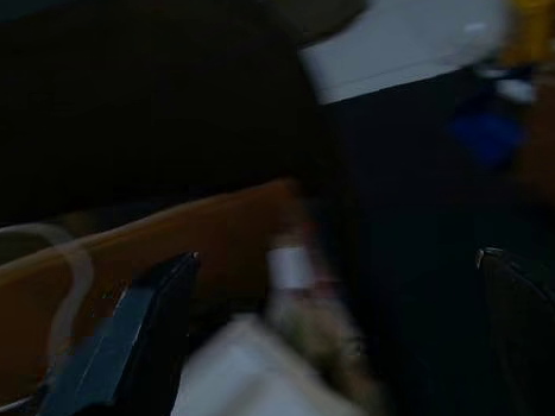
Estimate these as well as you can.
**Distance of pixel x=95, y=355 from the lens?
Options: 2.9 inches | 1.4 inches**
2.9 inches

**Distance of pixel x=316, y=295 from the lens?
Options: 11.9 inches | 4.9 inches | 7.7 inches | 3.2 inches**
11.9 inches

**Distance of pixel x=259, y=389 from the lens?
Options: 10.0 inches | 7.0 inches**
10.0 inches

**Distance of pixel x=328, y=323 from the lens?
Options: 11.4 inches | 6.1 inches**
11.4 inches

